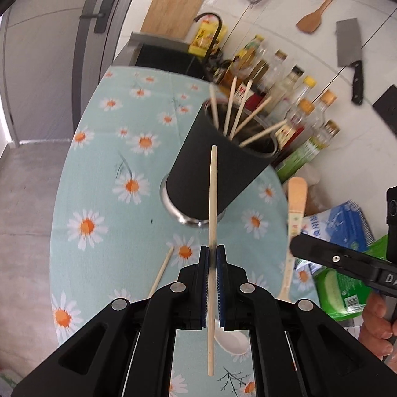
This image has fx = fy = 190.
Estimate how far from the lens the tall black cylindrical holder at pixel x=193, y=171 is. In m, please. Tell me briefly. Its depth is about 0.225m.
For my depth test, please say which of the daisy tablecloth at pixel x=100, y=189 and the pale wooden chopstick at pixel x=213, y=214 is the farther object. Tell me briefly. The daisy tablecloth, I'd say.
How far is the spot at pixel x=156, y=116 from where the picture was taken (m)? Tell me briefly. It's roughly 0.407m from the lens.
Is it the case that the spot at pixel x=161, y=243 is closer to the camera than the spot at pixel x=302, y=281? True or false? true
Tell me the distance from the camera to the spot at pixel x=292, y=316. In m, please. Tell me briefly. The spot at pixel x=292, y=316 sits about 0.061m away.
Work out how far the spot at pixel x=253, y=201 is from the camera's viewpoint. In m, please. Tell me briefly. Approximately 0.379m.
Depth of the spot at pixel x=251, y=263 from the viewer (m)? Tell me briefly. Depth: 0.299m.
